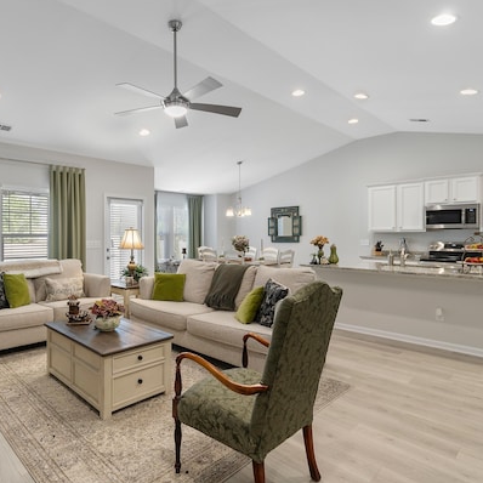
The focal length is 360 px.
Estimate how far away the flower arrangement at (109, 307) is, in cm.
311.1
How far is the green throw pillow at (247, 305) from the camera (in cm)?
340.4
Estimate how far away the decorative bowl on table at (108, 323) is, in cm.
306.2
